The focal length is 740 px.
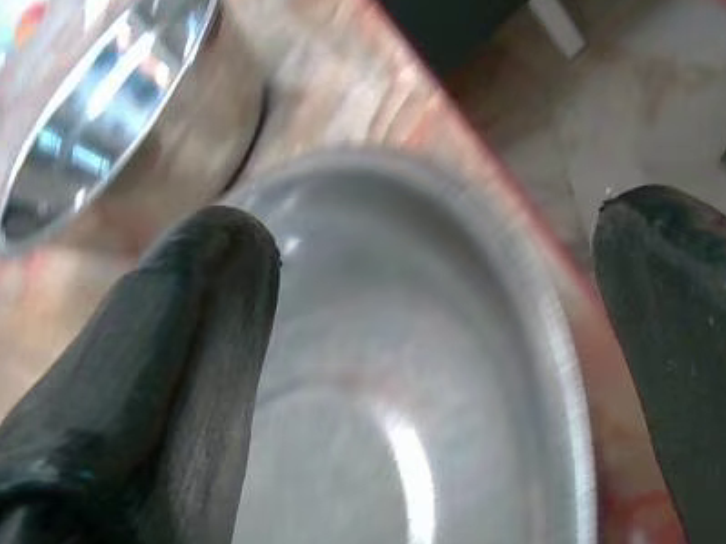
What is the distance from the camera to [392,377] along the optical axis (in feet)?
0.59

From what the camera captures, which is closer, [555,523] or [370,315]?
[555,523]

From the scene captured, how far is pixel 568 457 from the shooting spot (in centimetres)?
11.4

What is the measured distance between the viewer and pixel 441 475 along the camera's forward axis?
157 millimetres

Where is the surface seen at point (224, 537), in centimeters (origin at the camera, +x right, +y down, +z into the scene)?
(-1.4, 2.7, 7.4)

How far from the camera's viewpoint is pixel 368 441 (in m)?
0.18

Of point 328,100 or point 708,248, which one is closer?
point 708,248

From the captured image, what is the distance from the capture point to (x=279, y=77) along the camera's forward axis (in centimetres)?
30.9

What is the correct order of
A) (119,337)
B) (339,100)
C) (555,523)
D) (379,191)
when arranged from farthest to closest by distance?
(339,100)
(379,191)
(555,523)
(119,337)

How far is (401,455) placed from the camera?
169mm

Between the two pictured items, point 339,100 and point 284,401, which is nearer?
point 284,401

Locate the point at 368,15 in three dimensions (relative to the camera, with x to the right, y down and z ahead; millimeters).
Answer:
(3, -100, 292)

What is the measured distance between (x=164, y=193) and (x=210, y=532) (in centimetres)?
21.0

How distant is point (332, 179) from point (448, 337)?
0.165 ft

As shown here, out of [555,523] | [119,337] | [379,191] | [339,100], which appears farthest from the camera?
[339,100]

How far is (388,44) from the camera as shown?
268 millimetres

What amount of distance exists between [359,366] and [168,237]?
10.7cm

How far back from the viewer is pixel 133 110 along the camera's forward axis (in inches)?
12.43

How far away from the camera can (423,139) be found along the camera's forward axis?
224 millimetres

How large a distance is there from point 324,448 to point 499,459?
0.192 feet

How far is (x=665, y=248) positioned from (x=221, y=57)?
0.744 ft

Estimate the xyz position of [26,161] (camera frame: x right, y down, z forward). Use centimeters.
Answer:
(-14.2, -4.7, 32.6)

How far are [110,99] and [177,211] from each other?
0.275 ft
